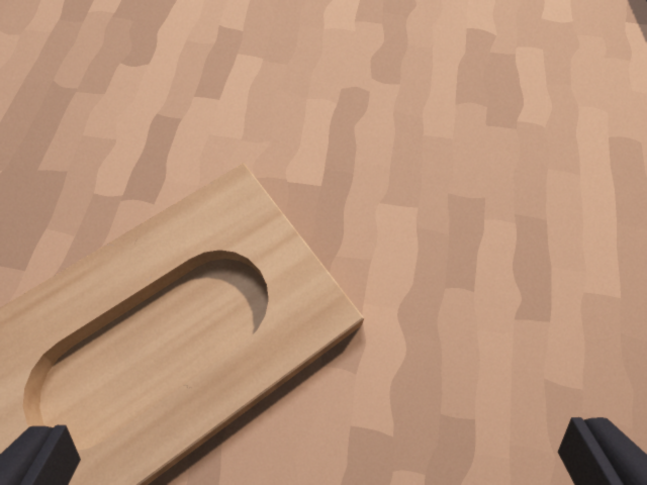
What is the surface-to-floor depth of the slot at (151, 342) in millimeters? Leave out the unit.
8
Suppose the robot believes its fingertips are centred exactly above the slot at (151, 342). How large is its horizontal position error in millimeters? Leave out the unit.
55
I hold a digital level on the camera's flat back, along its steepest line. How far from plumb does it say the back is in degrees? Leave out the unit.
67
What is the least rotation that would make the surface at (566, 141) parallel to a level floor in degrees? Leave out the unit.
0
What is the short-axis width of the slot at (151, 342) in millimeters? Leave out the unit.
32
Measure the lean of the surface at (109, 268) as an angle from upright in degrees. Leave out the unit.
90
